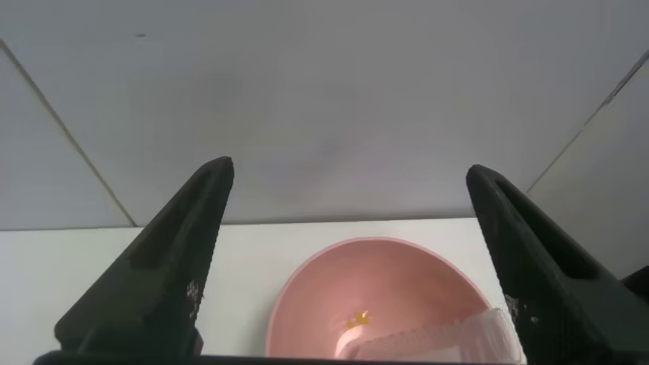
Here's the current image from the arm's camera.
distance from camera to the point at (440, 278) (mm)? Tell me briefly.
The depth of the point at (440, 278) is 241 millimeters.
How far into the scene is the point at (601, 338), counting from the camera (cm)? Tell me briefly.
The distance from the camera to the point at (601, 338) is 6.0 centimeters.
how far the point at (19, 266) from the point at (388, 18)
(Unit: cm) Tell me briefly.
The estimated distance from the point at (388, 18) to the point at (19, 266) is 37.0 centimeters.
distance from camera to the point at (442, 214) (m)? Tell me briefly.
The point at (442, 214) is at a depth of 0.352 meters.
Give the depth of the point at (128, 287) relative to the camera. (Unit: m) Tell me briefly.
From the viewpoint of this photo, the point at (128, 287) is 0.068 meters away.
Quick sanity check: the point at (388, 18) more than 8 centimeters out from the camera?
Yes.
